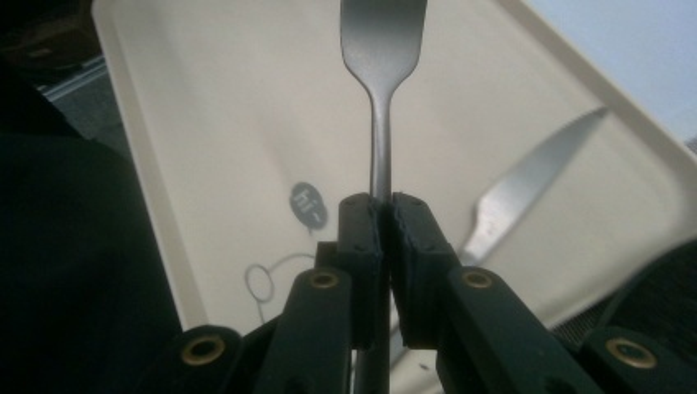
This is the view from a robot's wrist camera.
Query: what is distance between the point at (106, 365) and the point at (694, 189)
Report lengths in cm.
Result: about 32.8 cm
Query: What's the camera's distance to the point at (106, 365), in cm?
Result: about 20.5 cm
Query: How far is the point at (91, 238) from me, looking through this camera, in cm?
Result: about 23.7 cm
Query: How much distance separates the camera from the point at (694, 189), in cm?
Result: about 17.6 cm
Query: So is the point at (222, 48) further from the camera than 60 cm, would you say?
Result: nope
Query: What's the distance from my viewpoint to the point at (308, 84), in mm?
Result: about 240 mm
